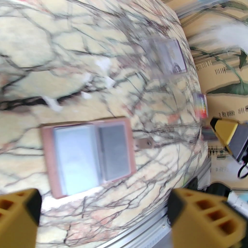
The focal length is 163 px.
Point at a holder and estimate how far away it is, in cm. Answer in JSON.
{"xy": [88, 157], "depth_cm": 22.8}
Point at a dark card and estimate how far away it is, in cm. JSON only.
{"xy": [113, 153], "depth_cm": 25.7}
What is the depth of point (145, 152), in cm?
32.0
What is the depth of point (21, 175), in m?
0.178
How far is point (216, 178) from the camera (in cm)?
59.2
